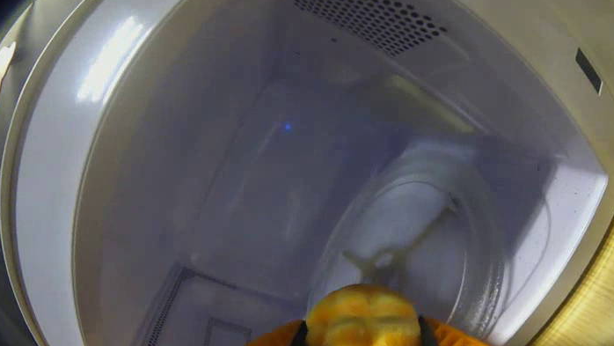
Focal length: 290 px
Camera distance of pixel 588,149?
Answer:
7.7 centimeters
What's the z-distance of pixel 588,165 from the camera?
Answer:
8.5 centimeters
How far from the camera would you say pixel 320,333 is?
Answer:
10.3 centimeters
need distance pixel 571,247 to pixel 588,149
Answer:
5.2 centimeters
